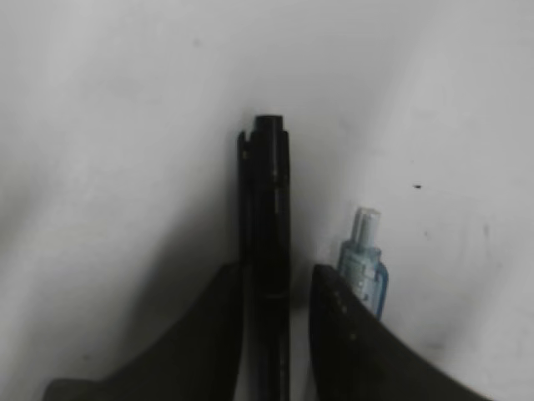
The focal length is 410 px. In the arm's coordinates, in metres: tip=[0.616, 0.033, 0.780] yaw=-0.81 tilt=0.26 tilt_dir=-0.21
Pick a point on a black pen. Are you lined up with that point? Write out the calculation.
Black pen: pixel (267, 192)
Where the gripper would land: (276, 306)
Offset right in the picture ≈ -0.003 m
Offset up in the picture ≈ 0.035 m
Picture right, in the arm's axes = (cos(yaw), sin(yaw)) = (cos(-0.81), sin(-0.81)) = (0.689, -0.724)
Picture up, in the arm's axes = (-sin(yaw), cos(yaw)) = (0.724, 0.689)
Move = offset right · picture right + offset up · picture up = -0.003 · (0.689, -0.724) + 0.035 · (0.724, 0.689) = (0.023, 0.026) m
Target = tip + move = (0.616, 0.033) + (0.023, 0.026) = (0.639, 0.059) m
Length of the move = √(0.023² + 0.026²) = 0.035 m
Lined up (within 0.02 m)? 0.035 ≥ 0.02, so no
